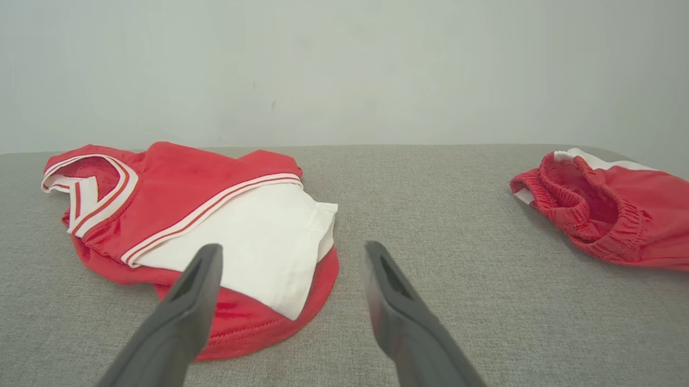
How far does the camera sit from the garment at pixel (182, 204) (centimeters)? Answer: 26.6cm
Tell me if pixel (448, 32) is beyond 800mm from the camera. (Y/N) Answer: N
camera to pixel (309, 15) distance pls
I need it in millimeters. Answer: 577mm
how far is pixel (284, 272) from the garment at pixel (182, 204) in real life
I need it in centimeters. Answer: 11.8cm
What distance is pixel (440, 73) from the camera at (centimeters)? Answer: 62.9cm
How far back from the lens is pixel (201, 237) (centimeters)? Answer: 23.5cm
